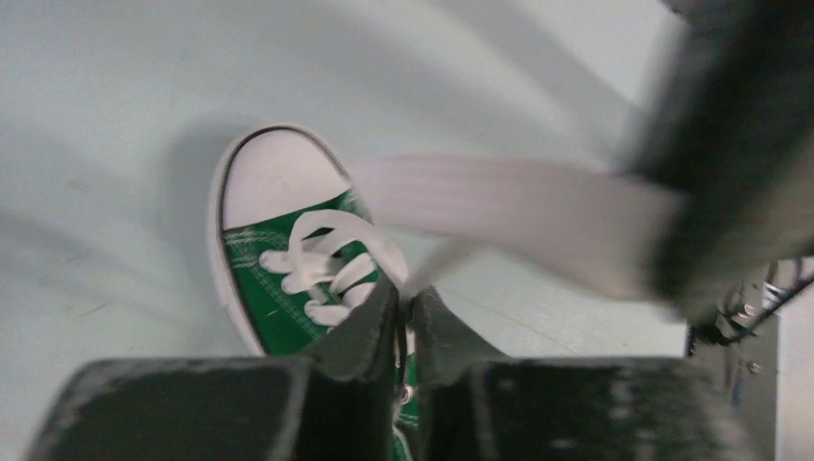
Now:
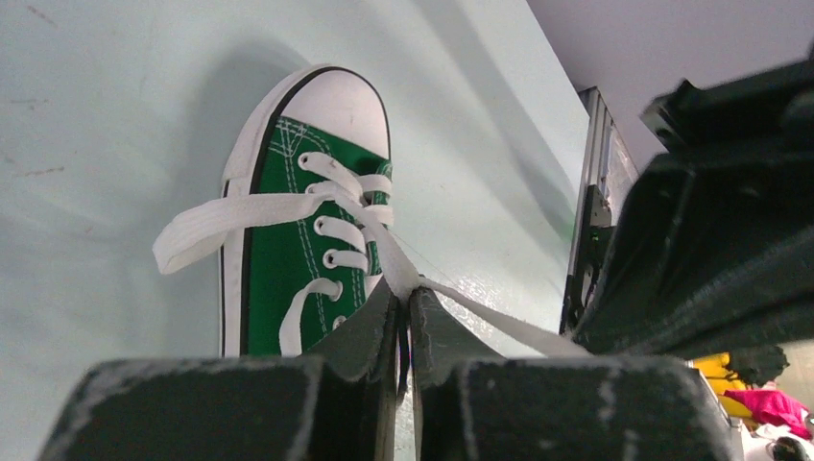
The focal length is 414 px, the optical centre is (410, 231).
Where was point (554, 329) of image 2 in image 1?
[677, 347]
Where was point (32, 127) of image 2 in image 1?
[83, 276]
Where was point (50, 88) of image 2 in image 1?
[92, 241]
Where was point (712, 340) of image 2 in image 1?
out of view
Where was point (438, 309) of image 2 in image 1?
on the gripper
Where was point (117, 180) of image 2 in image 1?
[149, 301]
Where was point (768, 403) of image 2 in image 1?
out of view
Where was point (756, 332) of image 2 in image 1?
out of view
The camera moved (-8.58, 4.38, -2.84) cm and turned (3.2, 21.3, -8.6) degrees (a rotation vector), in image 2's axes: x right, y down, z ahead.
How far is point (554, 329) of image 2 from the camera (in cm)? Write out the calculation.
Same point in image 1: (677, 347)
Lens distortion: small
With the camera's turn undone = (677, 347) rotated by (-3.2, -21.3, 8.6) degrees = (479, 378)
Disparity in x = 479 - 554 = -75 px
Pixels from centre = 479 - 410 = 69 px
Depth = (focal length · move right - pixels from centre · move ahead) / disparity = (414 · (-8.58) - 69 · (-2.84)) / (-75) = (-3552.12 - (-195.96)) / (-75) = -3356.16 / (-75) = 44.7 cm
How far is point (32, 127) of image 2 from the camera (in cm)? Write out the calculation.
Same point in image 1: (83, 276)
Lens distortion: small
With the camera's turn undone = (83, 276) rotated by (-3.2, -21.3, 8.6) degrees = (-308, 238)
Disparity in x = -308 - 32 = -340 px
Pixels from centre = -308 - 410 = -718 px
Depth = (focal length · move right - pixels from centre · move ahead) / disparity = (414 · (-8.58) - (-718) · (-2.84)) / (-340) = (-3552.12 - 2039.12) / (-340) = -5591.24 / (-340) = 16.4 cm
